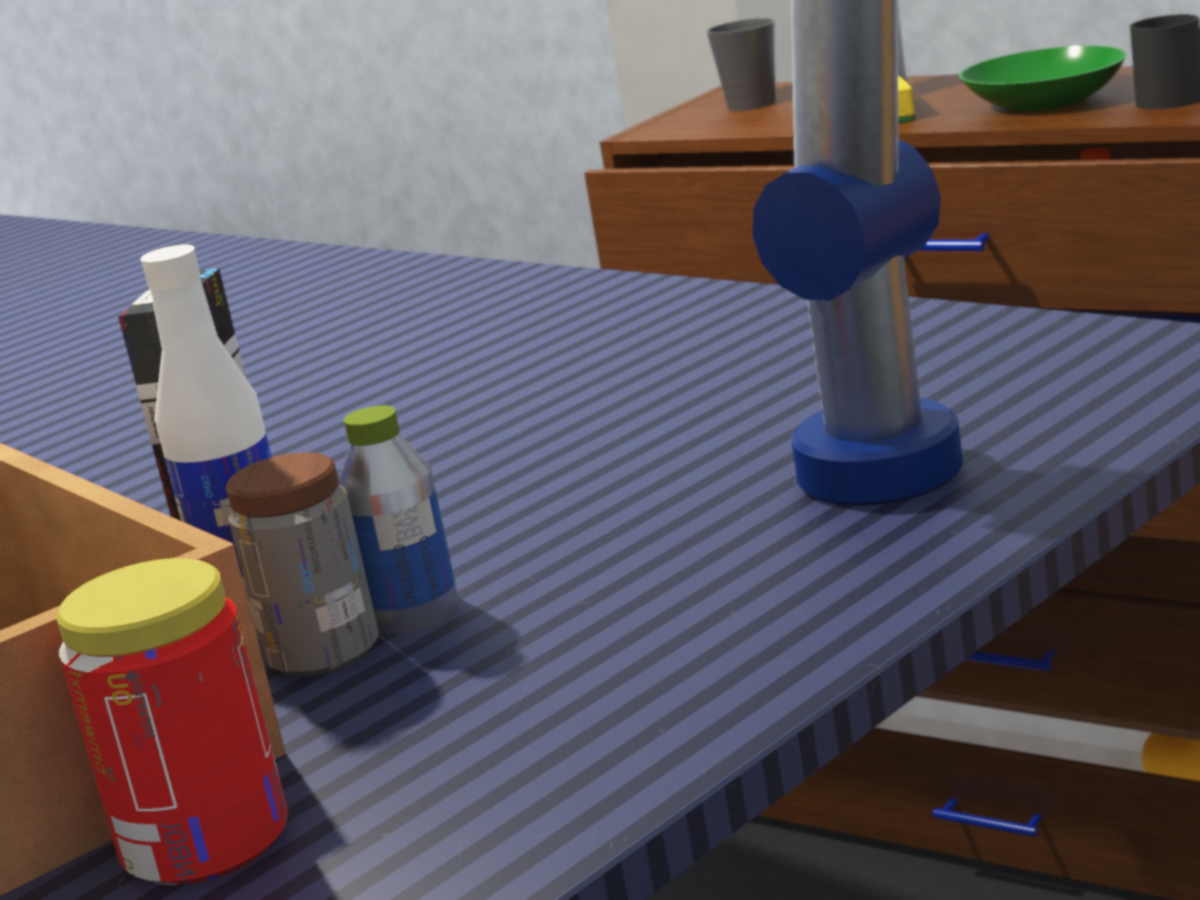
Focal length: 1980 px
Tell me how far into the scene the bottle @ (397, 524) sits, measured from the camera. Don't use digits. One thousand one hundred twenty-three millimetres.
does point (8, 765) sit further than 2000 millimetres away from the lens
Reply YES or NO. NO.
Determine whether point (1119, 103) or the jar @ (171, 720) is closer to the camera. The jar @ (171, 720).
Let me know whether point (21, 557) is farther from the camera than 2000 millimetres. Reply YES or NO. NO.
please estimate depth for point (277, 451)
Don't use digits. One thousand four hundred ninety-two millimetres.
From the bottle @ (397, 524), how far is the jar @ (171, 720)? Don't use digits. Two hundred fifty-nine millimetres.
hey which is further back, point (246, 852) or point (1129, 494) Point (1129, 494).
